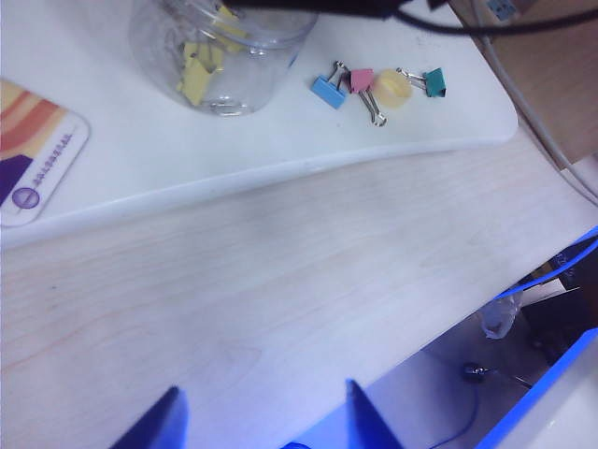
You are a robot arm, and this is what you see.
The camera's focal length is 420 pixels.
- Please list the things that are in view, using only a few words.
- Clear container, binder clips, patterned card, white board, wooden surface, cables.
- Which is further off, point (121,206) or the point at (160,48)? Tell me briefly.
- The point at (160,48) is the more distant one.
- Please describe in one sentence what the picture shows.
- The picture shows a pale wooden surface with a white board on it, upon which rest a clear container holding yellow items, several small colourful binder clips and a patterned card, while cables and other items are visible at the right.
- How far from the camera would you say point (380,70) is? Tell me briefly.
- Maybe 37.2 cm.
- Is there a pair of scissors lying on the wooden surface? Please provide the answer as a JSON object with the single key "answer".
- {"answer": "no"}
